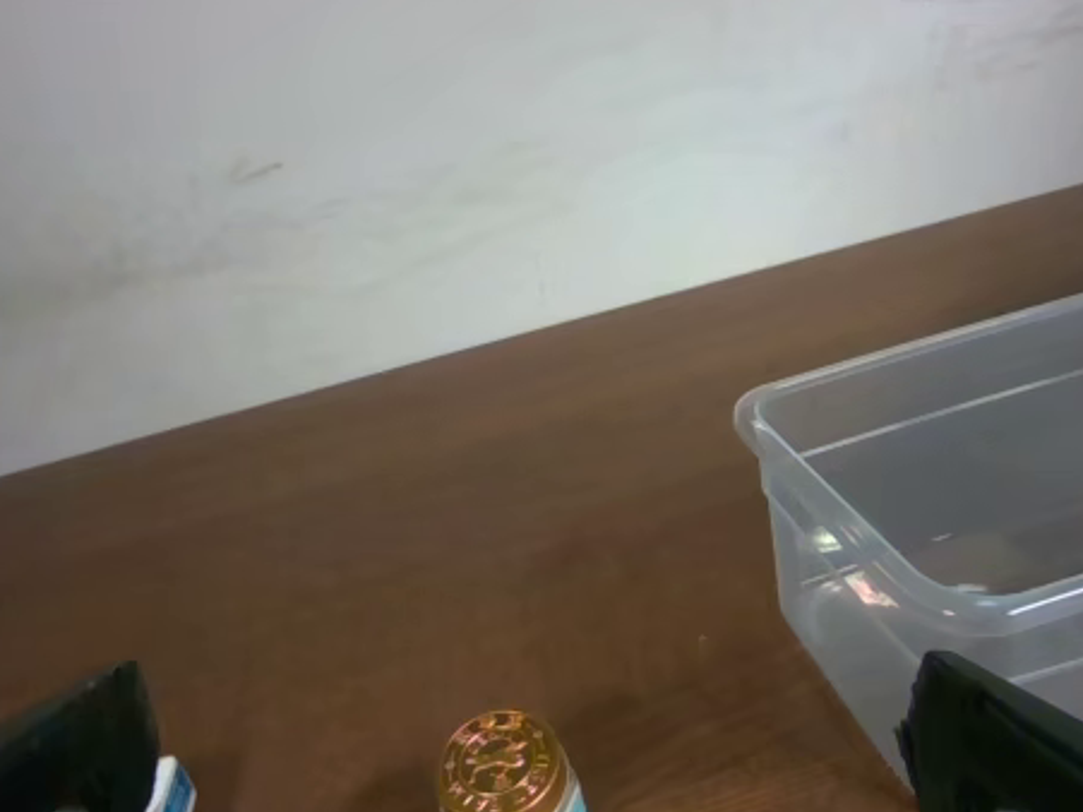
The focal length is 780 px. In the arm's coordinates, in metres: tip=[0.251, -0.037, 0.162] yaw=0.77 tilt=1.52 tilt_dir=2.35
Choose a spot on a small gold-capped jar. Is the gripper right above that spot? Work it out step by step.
Small gold-capped jar: at (512, 801)
Spot straight below the gripper: below the picture
Offset right in the picture: about -0.029 m
Offset up in the picture: about 0.072 m
Picture right, in the arm's axes = (cos(yaw), sin(yaw)) = (cos(0.77), sin(0.77)) = (0.718, 0.696)
Picture up, in the arm's axes = (-sin(yaw), cos(yaw)) = (-0.696, 0.718)
Move = offset right * picture right + offset up * picture up = -0.029 * (0.718, 0.696) + 0.072 * (-0.696, 0.718) = (-0.071, 0.032) m
New position = tip + move = (0.251, -0.037) + (-0.071, 0.032) = (0.180, -0.005) m
Distance to move = sqrt((-0.071)^2 + 0.032^2) = 0.078 m
Lined up (within 0.02 m)? 0.078 >= 0.02, so no
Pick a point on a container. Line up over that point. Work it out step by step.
Container: at (1033, 469)
Spot straight below the gripper: below the picture
Offset right in the picture: about 0.193 m
Offset up in the picture: about 0.219 m
Picture right, in the arm's axes = (cos(yaw), sin(yaw)) = (cos(0.77), sin(0.77)) = (0.718, 0.696)
Picture up, in the arm's axes = (-sin(yaw), cos(yaw)) = (-0.696, 0.718)
Move = offset right * picture right + offset up * picture up = 0.193 * (0.718, 0.696) + 0.219 * (-0.696, 0.718) = (-0.014, 0.292) m
New position = tip + move = (0.251, -0.037) + (-0.014, 0.292) = (0.237, 0.255) m
Distance to move = sqrt((-0.014)^2 + 0.292^2) = 0.292 m
Already lined up (within 0.02 m)? 0.292 >= 0.02, so no
